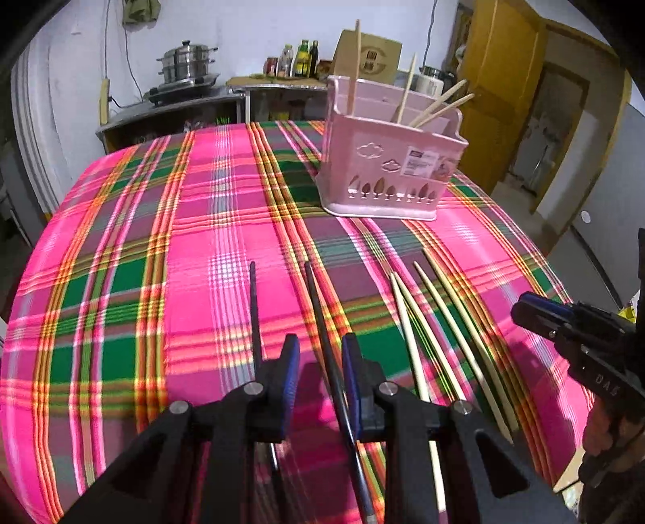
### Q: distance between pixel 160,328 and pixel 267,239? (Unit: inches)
4.8

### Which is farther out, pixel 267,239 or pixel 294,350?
pixel 267,239

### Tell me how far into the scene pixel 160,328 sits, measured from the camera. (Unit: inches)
6.1

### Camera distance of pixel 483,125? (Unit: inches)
45.3

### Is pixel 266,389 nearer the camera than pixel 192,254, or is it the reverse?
pixel 266,389

